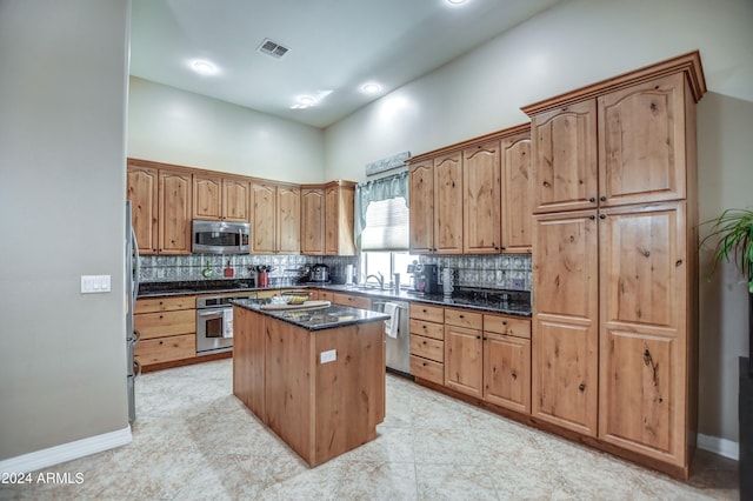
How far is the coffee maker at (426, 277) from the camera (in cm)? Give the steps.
Endpoints: (428, 263), (428, 295)
Physical size ≈ 37.2 cm
Size in the image = 295 - 263 = 32 px
Focal length ≈ 350 px
Depth = focal length × physical size / size in the image = 350 × 37.2 / 32 = 406.9 cm
